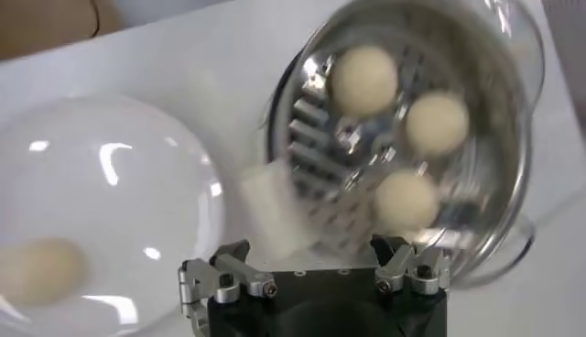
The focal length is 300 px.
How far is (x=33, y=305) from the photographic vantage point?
38.3 centimetres

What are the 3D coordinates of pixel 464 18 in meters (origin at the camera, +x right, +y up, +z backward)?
(0.179, 0.163, -0.321)

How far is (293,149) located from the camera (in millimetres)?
340

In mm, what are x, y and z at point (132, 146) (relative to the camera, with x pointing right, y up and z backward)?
(-228, 35, -420)

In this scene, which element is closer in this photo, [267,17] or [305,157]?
[305,157]

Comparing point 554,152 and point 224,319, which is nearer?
point 224,319

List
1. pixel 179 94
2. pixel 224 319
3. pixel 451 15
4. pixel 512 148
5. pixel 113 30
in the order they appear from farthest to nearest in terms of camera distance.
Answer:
pixel 113 30 > pixel 179 94 > pixel 512 148 > pixel 451 15 > pixel 224 319

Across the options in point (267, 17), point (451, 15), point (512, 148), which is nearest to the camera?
point (451, 15)

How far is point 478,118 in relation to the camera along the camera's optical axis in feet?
1.281

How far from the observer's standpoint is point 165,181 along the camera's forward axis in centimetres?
43.2

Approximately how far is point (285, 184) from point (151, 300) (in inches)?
11.66

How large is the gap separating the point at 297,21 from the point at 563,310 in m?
0.764

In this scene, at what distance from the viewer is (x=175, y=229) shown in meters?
0.436

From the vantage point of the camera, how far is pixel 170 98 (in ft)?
1.449

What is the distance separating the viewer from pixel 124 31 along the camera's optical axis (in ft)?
1.391

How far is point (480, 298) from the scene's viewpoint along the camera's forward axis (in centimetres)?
55.2

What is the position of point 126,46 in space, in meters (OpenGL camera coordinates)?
(-0.239, 0.177, -0.425)

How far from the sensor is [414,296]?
144mm

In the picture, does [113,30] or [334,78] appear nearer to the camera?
[334,78]

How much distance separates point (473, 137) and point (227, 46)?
1.239 ft

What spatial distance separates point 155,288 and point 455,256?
0.393 m

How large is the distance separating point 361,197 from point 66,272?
1.279ft

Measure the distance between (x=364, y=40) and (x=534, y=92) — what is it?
0.482 meters
